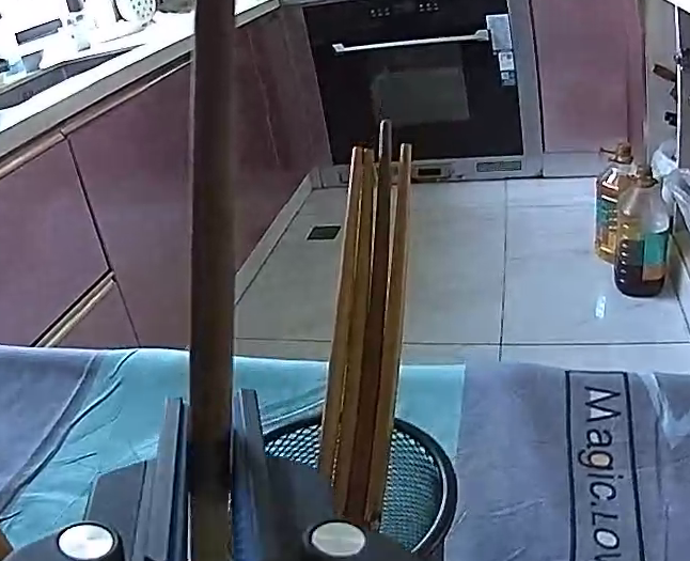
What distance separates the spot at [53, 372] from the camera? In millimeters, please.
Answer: Roughly 450 millimeters.
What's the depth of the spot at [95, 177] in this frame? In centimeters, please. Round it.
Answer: Roughly 124 centimeters.
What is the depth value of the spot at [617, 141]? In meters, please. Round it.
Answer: Roughly 2.26 meters.
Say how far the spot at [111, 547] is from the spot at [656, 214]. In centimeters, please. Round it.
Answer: Roughly 178 centimeters.
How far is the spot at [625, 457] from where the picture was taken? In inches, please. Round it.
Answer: Roughly 13 inches.
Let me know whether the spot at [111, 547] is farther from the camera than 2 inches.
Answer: Yes.
